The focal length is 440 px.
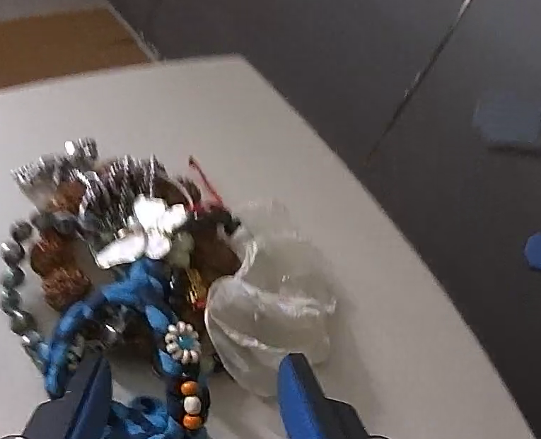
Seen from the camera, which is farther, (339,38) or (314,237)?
(339,38)

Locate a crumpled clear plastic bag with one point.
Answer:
[274, 297]

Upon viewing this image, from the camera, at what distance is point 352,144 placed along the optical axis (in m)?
0.697

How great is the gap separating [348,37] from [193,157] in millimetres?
506

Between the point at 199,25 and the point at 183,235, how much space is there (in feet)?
2.876

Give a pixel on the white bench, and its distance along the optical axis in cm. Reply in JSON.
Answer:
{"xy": [402, 326], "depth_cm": 21.7}

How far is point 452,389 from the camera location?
0.671 feet

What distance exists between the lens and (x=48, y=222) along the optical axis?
0.160 metres

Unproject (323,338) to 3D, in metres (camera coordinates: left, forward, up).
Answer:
(-0.023, 0.180, -0.050)

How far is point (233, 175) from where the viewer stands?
0.784 feet

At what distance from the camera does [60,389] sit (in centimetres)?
12.2

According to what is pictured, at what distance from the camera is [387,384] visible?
0.192 metres

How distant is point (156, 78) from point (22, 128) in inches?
3.89

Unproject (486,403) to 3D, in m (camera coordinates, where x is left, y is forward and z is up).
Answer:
(-0.125, 0.207, -0.097)

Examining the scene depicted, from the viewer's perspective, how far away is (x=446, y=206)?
0.591 meters

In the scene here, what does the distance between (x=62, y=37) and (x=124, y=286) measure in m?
1.124

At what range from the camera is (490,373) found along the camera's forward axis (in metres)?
0.220

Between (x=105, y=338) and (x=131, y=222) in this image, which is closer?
(x=105, y=338)

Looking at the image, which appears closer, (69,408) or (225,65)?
(69,408)
